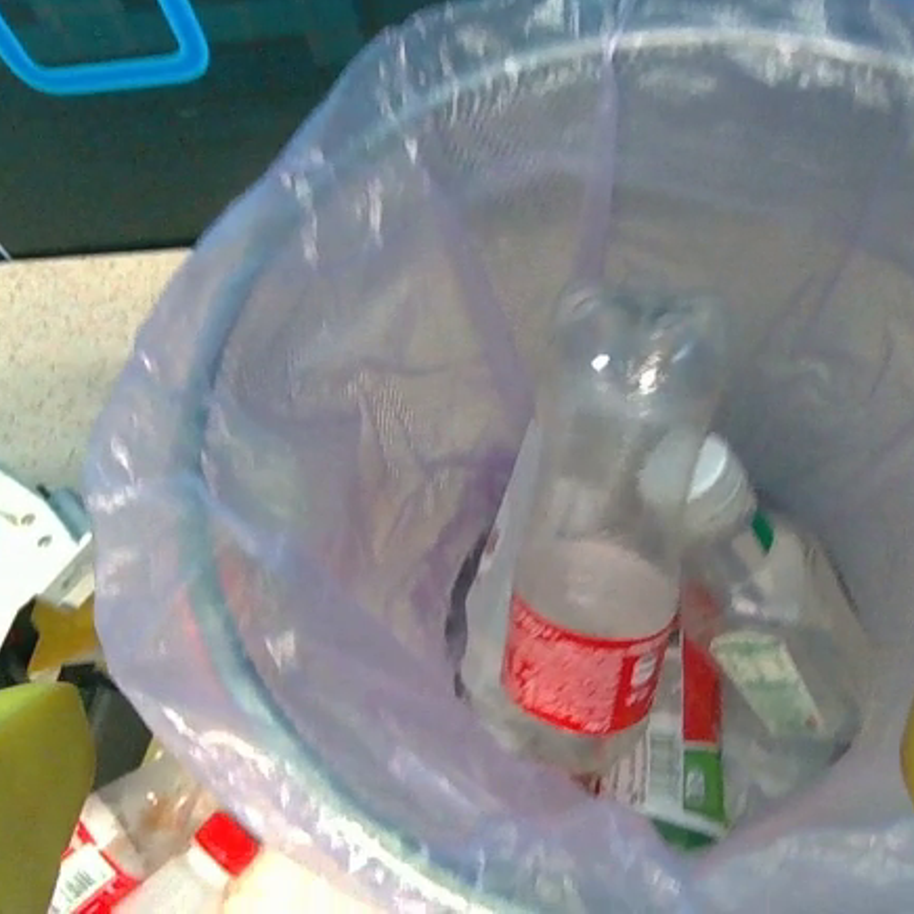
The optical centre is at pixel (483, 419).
How far and in which direction is the bottle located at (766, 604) from the gripper's fingertips? Give it as x, y, z in inches using camera axes x right, y down, z forward.
(4.6, 1.7, 9.7)
